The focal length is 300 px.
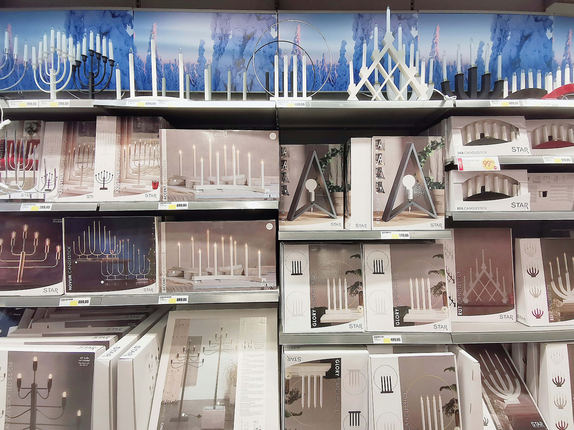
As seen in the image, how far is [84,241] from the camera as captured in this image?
1.56 m

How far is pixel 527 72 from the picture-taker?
2066 millimetres

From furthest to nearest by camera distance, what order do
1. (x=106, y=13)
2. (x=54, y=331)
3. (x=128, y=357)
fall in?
1. (x=106, y=13)
2. (x=54, y=331)
3. (x=128, y=357)

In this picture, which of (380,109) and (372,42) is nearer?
(380,109)

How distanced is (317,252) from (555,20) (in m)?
2.31

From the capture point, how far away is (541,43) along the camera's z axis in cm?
207

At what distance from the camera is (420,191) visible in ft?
5.10

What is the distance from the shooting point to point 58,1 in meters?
2.03

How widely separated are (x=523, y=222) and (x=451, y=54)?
123 centimetres

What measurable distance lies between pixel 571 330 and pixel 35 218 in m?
2.86

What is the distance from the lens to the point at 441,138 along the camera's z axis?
61.3 inches

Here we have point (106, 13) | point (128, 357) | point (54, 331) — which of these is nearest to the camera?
point (128, 357)

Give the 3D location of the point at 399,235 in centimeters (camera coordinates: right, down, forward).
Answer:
(56, 10, 153)

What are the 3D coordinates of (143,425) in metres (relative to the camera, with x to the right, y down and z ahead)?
(-0.67, 0.99, 1.42)

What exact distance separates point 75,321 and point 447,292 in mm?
2065

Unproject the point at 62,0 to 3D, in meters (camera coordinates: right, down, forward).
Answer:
(-1.50, -1.43, 2.03)

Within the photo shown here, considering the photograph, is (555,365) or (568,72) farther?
(568,72)

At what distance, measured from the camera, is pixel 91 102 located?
147 cm

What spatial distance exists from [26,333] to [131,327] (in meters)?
0.54

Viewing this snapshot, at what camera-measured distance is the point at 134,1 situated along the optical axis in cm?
201

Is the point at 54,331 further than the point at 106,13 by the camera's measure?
No

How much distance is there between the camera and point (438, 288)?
63.1 inches

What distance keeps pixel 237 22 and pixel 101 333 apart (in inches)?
80.4
